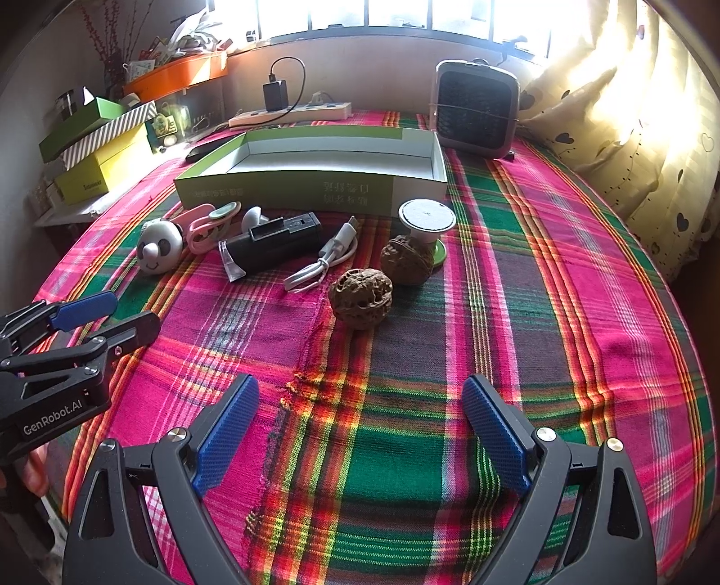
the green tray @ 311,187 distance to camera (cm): 19.0
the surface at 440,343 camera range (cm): 13.2
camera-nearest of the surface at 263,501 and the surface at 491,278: surface at 263,501
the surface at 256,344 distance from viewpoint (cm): 13.2
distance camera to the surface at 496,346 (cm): 12.9
